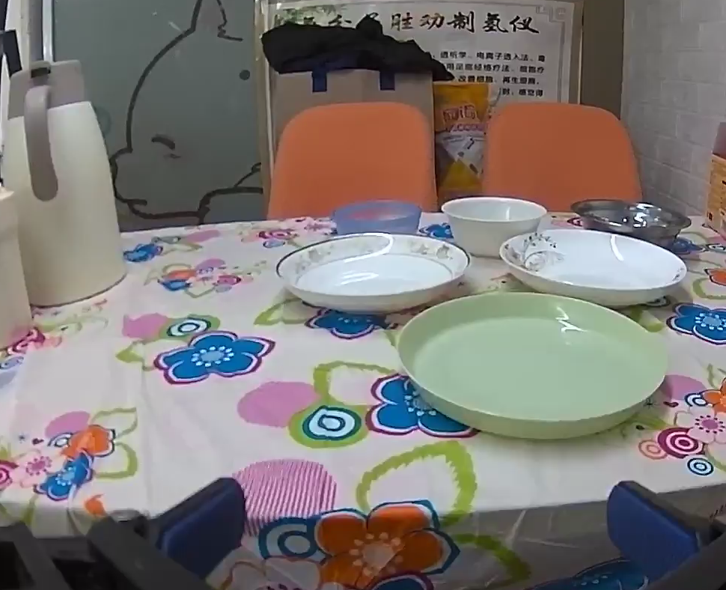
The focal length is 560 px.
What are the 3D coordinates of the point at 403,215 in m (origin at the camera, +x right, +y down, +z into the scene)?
(0.047, -0.096, 0.664)

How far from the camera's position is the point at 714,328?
16.03 inches

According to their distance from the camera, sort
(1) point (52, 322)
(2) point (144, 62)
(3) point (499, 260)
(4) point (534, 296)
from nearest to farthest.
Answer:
1. (4) point (534, 296)
2. (1) point (52, 322)
3. (3) point (499, 260)
4. (2) point (144, 62)

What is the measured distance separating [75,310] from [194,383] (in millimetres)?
243

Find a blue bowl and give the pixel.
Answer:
(378,219)

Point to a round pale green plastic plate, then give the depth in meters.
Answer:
(535,365), 0.374 meters

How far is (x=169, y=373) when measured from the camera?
39.5 cm

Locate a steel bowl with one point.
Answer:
(630, 222)

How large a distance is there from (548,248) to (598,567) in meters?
0.367

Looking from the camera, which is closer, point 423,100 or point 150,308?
point 150,308

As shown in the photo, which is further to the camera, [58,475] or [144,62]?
[144,62]

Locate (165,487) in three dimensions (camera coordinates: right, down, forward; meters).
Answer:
(-0.109, 0.100, 0.274)

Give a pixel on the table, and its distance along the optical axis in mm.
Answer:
(41, 376), 399 mm

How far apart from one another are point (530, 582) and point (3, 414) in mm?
380

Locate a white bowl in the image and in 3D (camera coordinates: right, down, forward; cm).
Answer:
[494, 224], at (13.3, -7.4, 55.9)

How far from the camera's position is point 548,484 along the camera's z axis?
258 millimetres

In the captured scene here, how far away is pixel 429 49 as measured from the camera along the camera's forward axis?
154.5cm

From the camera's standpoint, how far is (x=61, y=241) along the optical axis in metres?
0.529

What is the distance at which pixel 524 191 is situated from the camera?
1175 mm

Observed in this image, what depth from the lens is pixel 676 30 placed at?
3.674ft

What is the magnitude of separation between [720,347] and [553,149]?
2.916ft

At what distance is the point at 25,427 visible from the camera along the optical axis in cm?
33.0
